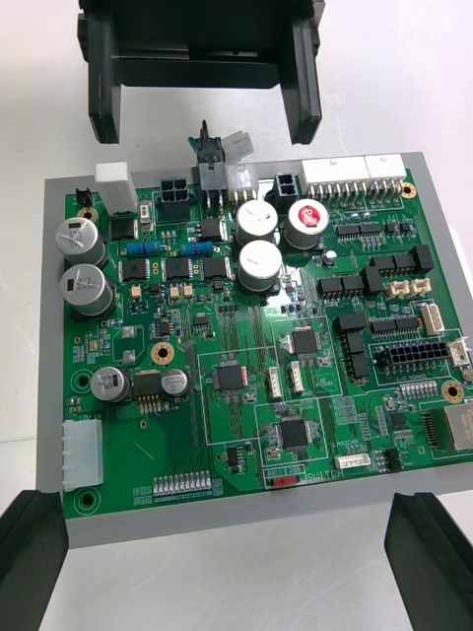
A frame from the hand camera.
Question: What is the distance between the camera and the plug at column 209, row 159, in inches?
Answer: 7.1in from the camera.

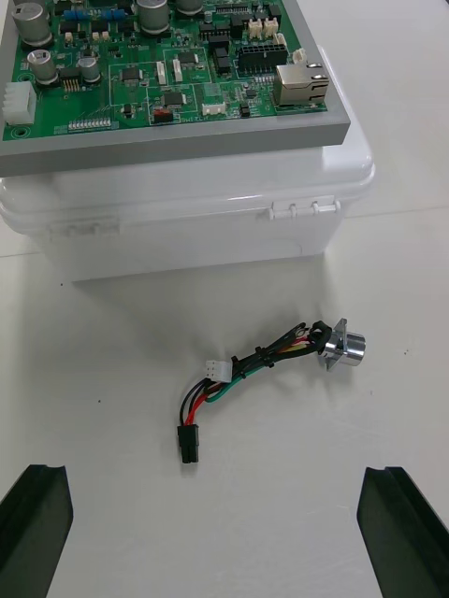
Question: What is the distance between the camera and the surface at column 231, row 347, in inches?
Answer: 12.1in from the camera.

